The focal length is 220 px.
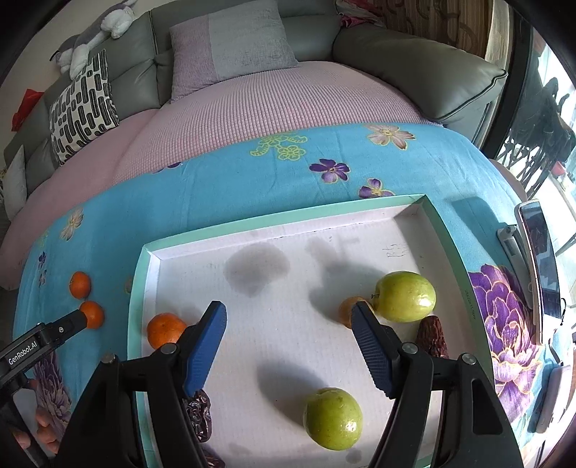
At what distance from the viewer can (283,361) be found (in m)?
0.15

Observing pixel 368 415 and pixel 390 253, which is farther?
pixel 390 253

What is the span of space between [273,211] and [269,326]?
4.60 inches

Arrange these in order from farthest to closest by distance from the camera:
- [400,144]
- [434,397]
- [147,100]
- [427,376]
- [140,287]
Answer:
[147,100] > [400,144] > [140,287] > [434,397] > [427,376]

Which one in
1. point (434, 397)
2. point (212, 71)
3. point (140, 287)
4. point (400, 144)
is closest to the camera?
point (434, 397)

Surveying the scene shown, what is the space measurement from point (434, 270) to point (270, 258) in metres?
0.15

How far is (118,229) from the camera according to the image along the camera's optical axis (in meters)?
0.25

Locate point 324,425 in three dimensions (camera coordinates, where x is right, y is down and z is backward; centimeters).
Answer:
(2.3, 10.8, -10.0)

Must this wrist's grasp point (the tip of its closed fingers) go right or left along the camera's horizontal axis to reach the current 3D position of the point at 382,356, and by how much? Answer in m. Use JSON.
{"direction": "right", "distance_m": 0.036}

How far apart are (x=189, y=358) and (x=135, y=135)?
0.77m

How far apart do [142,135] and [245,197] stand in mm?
430

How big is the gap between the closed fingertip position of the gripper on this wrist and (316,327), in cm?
4.9

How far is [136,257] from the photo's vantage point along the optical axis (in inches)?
8.86

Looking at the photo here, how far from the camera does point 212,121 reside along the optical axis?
1.196 feet

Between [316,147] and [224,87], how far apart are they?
40.0 cm

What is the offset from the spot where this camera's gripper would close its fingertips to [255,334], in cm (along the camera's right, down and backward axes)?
(-2.7, 3.3, -3.7)

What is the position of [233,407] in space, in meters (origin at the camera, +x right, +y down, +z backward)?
(-0.042, 0.126, -0.137)

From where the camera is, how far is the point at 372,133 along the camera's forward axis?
285 millimetres

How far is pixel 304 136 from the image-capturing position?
0.29m

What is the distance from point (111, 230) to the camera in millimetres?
255

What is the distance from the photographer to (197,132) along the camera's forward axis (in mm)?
355

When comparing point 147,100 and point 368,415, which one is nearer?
point 368,415

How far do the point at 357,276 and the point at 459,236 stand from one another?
0.421ft

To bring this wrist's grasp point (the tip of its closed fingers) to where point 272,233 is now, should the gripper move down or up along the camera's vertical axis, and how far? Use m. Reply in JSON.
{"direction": "up", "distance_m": 0.050}

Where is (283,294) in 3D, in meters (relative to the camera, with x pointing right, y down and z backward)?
(-0.003, 0.039, -0.181)

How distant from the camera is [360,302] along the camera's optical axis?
0.11m
